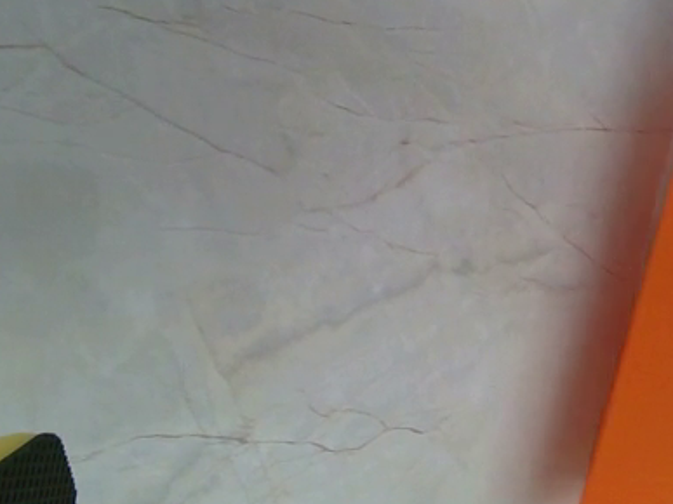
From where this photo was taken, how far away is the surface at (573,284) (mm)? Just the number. 216
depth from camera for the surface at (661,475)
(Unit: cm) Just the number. 19.2
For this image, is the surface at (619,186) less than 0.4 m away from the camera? yes
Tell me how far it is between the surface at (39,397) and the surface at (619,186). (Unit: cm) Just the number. 18.1
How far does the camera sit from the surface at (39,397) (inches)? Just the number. 6.2
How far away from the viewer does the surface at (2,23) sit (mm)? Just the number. 149
